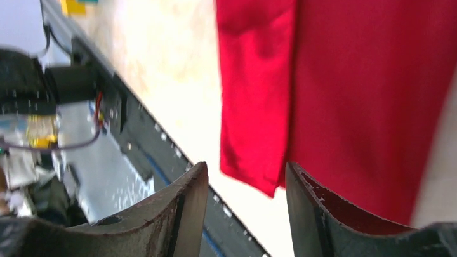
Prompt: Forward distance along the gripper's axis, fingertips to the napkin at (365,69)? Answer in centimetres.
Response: 4.0 cm

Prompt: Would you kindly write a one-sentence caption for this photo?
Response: A gripper reaches towards a folded red cloth on a pale tabletop.

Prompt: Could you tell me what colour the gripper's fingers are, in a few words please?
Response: Black

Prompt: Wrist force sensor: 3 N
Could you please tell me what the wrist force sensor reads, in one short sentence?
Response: The wrist force sensor reads 3 N.

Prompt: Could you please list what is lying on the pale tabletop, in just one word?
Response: Cloth

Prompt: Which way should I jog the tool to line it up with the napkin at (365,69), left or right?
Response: right

